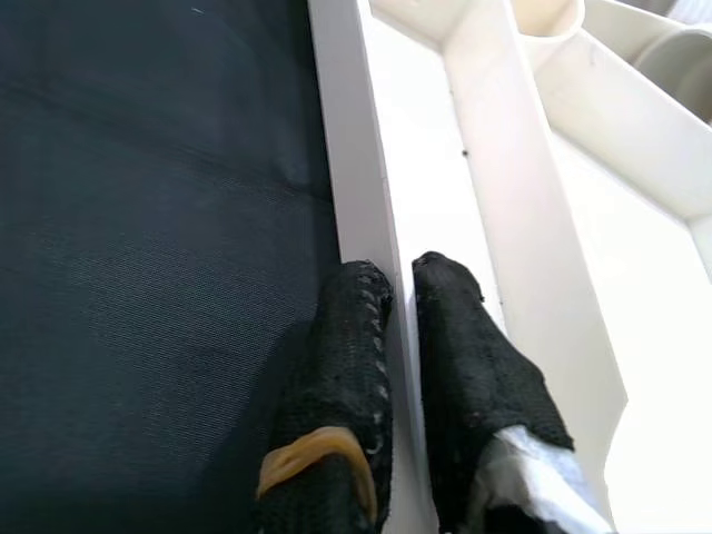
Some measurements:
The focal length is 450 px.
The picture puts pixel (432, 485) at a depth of 67 millimetres.
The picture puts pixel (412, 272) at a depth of 89 millimetres.
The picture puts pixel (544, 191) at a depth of 153 millimetres.
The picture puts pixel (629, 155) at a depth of 236 millimetres.
